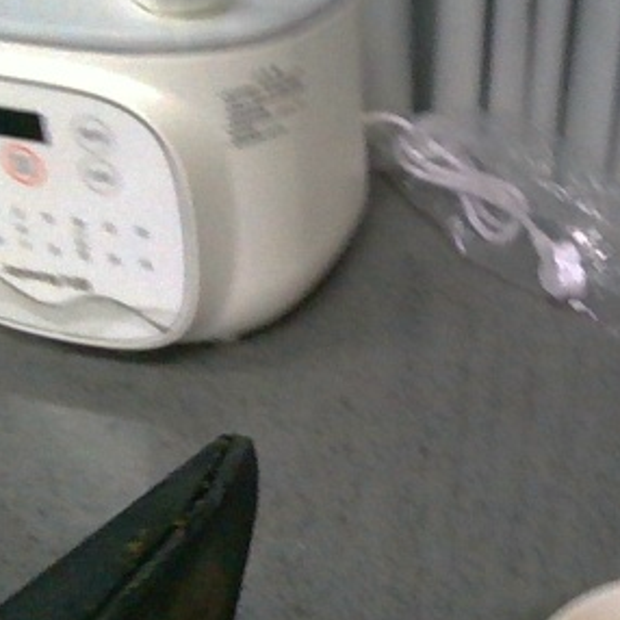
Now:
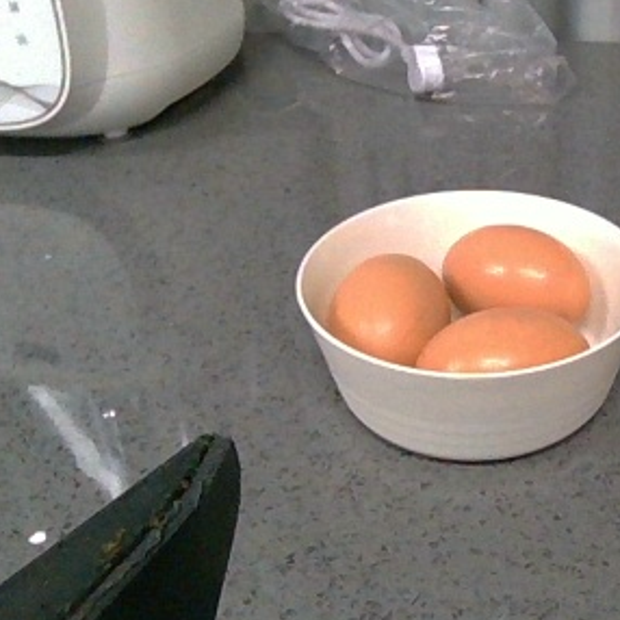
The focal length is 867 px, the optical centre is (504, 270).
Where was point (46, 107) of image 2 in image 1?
[161, 329]
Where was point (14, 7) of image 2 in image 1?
[142, 233]
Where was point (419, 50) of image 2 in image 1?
[559, 253]
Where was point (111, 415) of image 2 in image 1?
out of view
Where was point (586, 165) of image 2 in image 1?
out of view
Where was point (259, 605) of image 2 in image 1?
out of view
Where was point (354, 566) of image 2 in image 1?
out of view
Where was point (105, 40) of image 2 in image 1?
[233, 261]
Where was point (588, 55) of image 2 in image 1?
out of view
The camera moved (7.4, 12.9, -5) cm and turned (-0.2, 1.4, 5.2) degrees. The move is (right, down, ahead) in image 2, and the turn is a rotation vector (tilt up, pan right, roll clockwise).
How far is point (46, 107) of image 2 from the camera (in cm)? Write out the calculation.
Match in image 1: (161, 329)
Lens distortion: small
Without the rotation = (161, 329) rotated by (0.2, -1.4, -5.2) degrees = (143, 359)
Parallax in y = 359 - 107 = 252 px
Pixels from centre = 359 - 270 = 89 px
Depth = (focal length * move down - pixels from centre * move ahead) / parallax = (867 * 12.9 - 89 * (-5)) / 252 = (11184.3 - (-445)) / 252 = 11629.3 / 252 = 46.1 cm
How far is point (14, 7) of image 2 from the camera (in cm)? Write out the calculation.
Match in image 1: (142, 233)
Lens distortion: too large to triangulate
Depth by eye ≈ 43.1 cm
